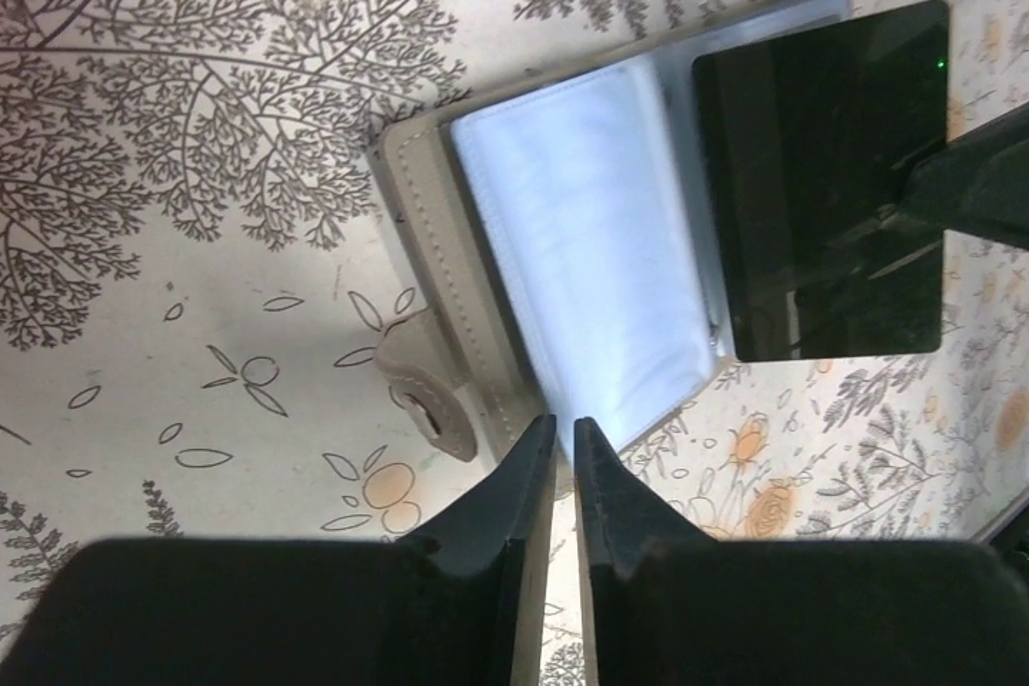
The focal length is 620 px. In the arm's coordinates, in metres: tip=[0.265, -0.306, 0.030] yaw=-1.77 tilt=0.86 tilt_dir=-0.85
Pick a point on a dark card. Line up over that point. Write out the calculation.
Dark card: at (823, 186)
Spot straight below the gripper: (521, 404)
Gap right in the image ≈ 0.060 m
Gap up in the image ≈ 0.057 m
Image right, in the arm's axes = (cos(yaw), sin(yaw)) = (cos(-1.77), sin(-1.77)) = (-0.198, -0.980)
Image up, in the arm's axes = (-sin(yaw), cos(yaw)) = (0.980, -0.198)
Move = gap right * image right + gap up * image up = 0.060 * (-0.198, -0.980) + 0.057 * (0.980, -0.198) = (0.044, -0.070) m
Target = tip + move = (0.265, -0.306) + (0.044, -0.070) = (0.309, -0.376) m
Length of the move = sqrt(0.044^2 + (-0.070)^2) = 0.083 m
Lined up before the move (within 0.02 m)? 0.083 >= 0.02, so no
